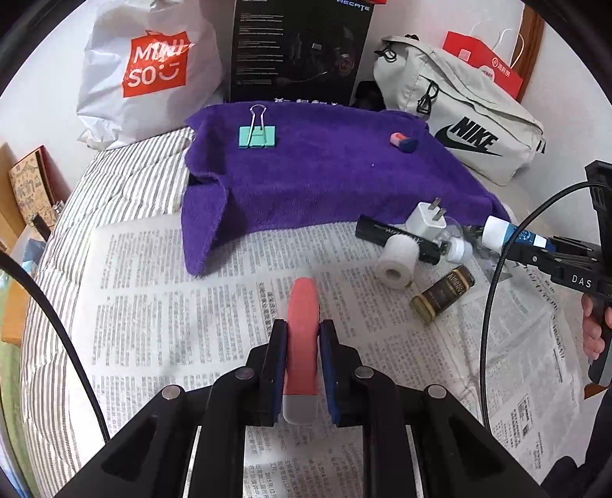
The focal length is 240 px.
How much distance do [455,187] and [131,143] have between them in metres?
0.468

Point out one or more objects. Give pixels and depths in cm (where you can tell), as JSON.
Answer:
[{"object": "red bag", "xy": [481, 64]}, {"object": "black tube", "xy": [385, 233], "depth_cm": 19.2}, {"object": "purple towel", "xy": [325, 178]}, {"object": "green binder clip", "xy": [258, 135], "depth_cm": 25.6}, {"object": "Miniso bag", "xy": [149, 68]}, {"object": "tape roll", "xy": [395, 260], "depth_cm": 16.0}]

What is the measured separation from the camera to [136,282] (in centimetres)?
14.1

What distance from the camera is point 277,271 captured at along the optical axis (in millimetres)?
168

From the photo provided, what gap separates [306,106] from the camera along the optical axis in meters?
0.300

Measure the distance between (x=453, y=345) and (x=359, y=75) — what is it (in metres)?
0.518

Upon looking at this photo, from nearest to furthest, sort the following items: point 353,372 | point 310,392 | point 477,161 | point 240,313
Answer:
point 353,372 → point 310,392 → point 240,313 → point 477,161

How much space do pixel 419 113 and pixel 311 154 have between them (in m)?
0.228

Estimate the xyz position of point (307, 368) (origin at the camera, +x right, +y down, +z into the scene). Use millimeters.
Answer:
(1, 54, 99)

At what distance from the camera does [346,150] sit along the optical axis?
0.284m

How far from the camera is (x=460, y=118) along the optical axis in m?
0.302

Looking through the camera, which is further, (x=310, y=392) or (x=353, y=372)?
(x=310, y=392)

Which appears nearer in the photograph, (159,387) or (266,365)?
(266,365)

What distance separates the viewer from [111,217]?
0.178m

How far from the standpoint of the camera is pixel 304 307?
0.392 feet

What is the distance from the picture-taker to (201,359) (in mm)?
121

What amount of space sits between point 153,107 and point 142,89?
36 millimetres

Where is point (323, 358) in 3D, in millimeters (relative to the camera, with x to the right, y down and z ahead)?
(7, 44, 90)
